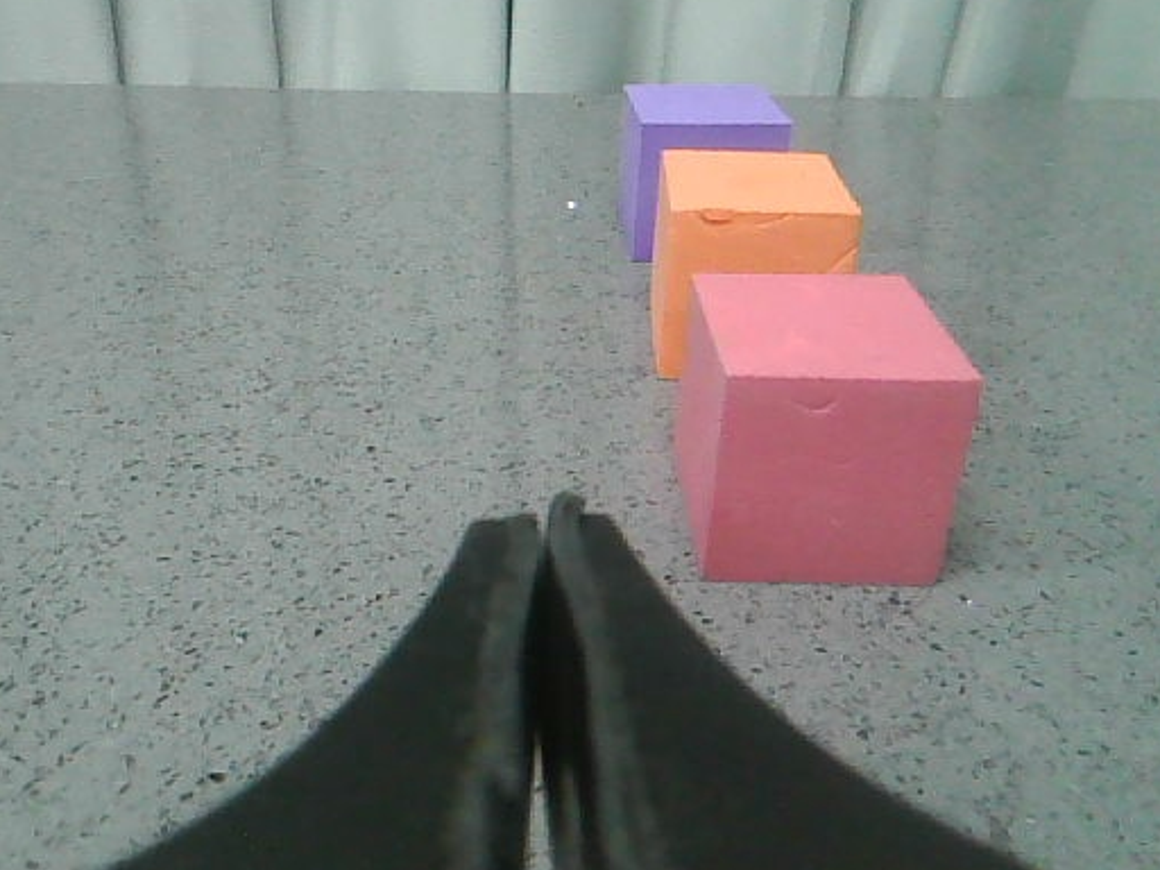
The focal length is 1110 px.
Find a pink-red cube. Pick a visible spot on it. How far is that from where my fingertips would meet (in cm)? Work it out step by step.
Where the fingertips would meet: at (534, 655), depth ≈ 11.6 cm
Pink-red cube: at (825, 393), depth ≈ 25.8 cm
Forward = object depth − fingertip depth = 25.8 − 11.6 = 14.2 cm
Right of the fingertips ≈ 6.7 cm
Down from the fingertips ≈ -2.0 cm
Distance = √(forward² + right² + down²) = √(14.2² + 6.7² + (-2.0)²) = 15.8 cm
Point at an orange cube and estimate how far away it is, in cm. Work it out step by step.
Pixel: (735, 211)
Edges: (656, 263), (855, 267)
Size in the image = √((855 − 656)² + (267 − 263)²) = 199 px
Physical size ≈ 6.3 cm
Depth = focal length × physical size / size in the image = 1110 × 6.3 / 199 = 35.1 cm
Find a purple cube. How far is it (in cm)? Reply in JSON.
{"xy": [669, 116], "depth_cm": 44.7}
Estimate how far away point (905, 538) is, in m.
0.28
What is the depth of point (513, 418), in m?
0.35
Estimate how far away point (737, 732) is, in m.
0.07
